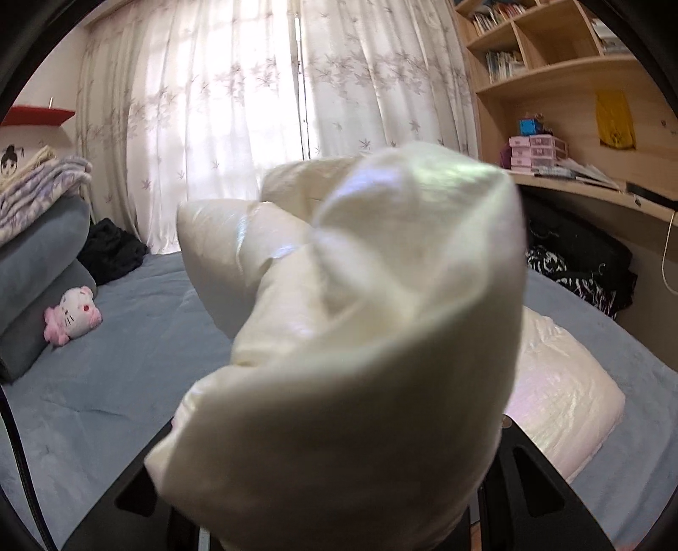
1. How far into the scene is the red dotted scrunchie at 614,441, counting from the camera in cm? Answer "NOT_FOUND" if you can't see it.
NOT_FOUND
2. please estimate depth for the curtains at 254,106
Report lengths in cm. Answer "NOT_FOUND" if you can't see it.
Approximately 101.3 centimeters.
